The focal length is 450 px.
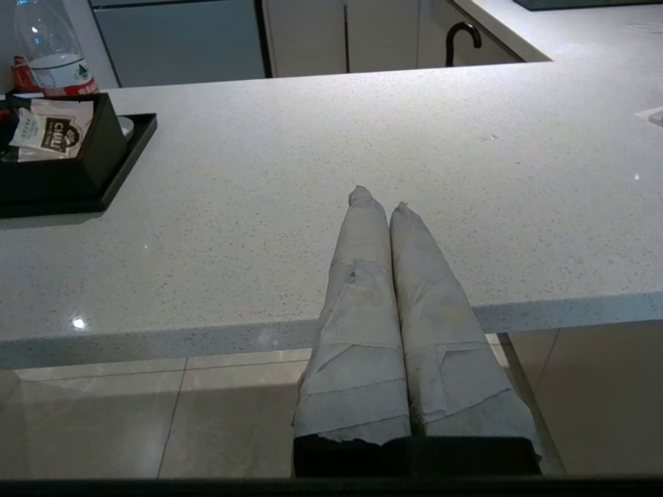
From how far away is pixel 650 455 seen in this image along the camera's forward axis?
0.765 meters

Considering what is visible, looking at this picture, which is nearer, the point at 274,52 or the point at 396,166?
the point at 396,166

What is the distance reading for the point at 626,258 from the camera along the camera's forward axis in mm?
393

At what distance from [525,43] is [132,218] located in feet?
2.836

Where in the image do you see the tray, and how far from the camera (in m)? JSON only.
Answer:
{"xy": [120, 169], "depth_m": 0.549}

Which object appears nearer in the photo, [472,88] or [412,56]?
[472,88]

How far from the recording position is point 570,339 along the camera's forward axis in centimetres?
99.0

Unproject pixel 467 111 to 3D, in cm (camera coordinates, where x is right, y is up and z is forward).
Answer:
(20.5, 20.5, 65.8)

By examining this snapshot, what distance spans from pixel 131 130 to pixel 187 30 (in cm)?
153.7

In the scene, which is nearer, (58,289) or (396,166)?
(58,289)

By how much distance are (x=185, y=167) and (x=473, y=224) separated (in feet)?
1.174

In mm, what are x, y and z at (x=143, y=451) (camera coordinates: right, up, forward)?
(-513, -559, 1234)

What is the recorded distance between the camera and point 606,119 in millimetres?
610

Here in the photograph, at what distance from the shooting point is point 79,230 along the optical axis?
471 mm

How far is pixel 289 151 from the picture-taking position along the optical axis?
1.923 ft

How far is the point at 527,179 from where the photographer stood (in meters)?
0.501

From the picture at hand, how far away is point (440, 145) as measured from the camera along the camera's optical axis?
0.577m

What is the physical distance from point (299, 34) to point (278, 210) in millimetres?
1757
